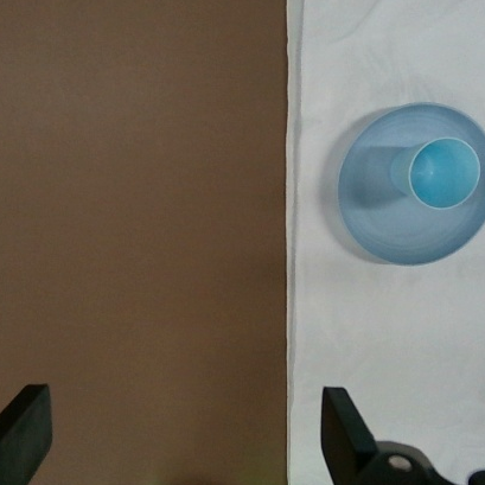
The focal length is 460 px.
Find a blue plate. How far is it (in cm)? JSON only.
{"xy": [399, 229], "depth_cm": 58.2}
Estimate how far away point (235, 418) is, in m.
0.65
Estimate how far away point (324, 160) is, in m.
0.57
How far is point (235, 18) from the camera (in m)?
0.54
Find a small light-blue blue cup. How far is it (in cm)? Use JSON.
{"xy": [436, 172], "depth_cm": 54.2}
